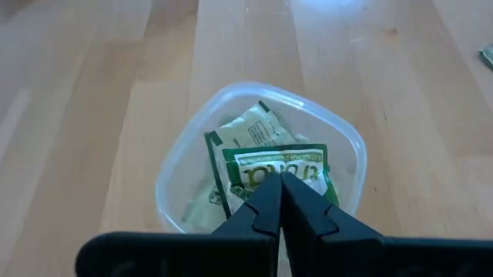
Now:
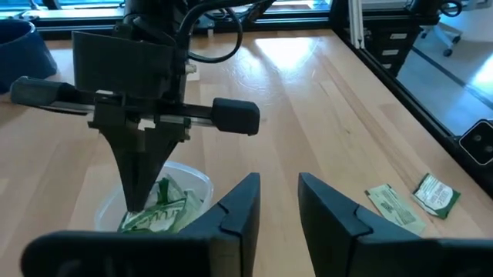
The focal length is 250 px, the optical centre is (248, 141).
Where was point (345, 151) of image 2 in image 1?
out of view
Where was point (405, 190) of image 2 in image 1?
out of view
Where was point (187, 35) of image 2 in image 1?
moved
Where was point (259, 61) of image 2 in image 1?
out of view
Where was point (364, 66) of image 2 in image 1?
out of view
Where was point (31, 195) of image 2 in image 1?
[61, 119]
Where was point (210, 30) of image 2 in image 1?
out of view
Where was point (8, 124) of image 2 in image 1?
[24, 11]
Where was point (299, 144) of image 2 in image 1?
[455, 75]
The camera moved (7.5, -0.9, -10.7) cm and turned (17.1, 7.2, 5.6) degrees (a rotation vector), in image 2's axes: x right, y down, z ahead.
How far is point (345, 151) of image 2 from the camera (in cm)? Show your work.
Same point in image 1: out of view, so can't triangulate
Estimated depth ≈ 33.9 cm
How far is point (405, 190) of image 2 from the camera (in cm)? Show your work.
Same point in image 1: out of view, so can't triangulate
Estimated depth ≈ 29.9 cm
